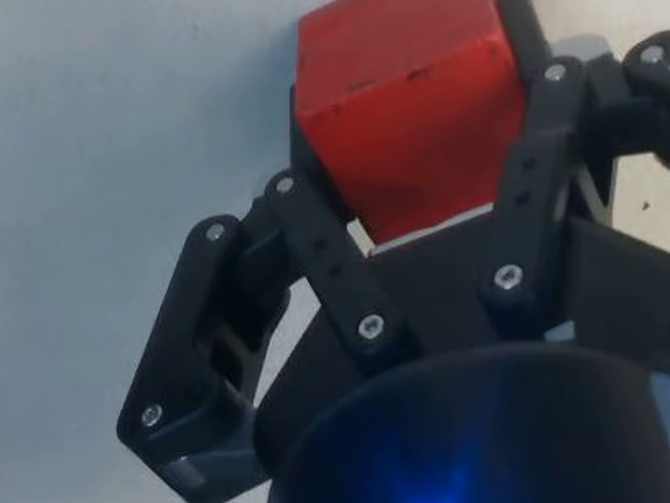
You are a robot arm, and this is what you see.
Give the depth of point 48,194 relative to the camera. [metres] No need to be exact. 0.30
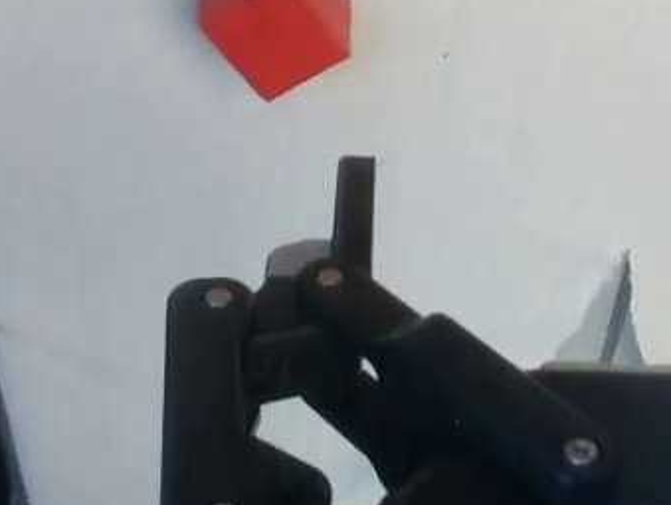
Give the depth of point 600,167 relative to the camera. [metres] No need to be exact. 0.65
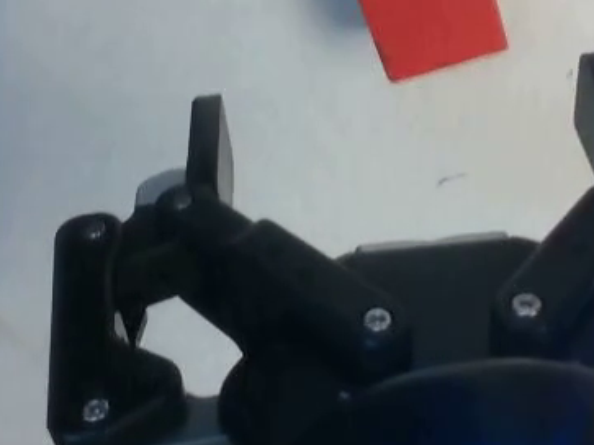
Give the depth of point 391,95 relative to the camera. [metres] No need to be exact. 0.46
